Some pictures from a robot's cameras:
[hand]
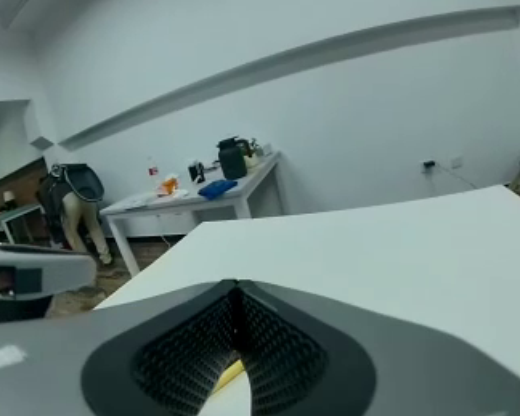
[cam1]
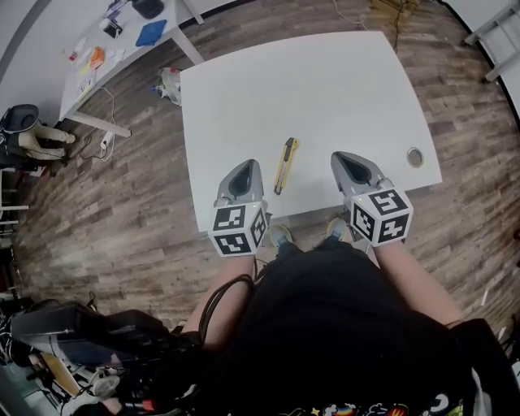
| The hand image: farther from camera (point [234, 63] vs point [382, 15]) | Point [234, 63] |
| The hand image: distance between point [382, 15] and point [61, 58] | 11 ft |
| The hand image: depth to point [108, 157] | 8 ft |
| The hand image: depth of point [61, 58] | 7 ft |
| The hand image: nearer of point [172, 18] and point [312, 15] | Point [312, 15] |
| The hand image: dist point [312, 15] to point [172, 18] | 4 ft |
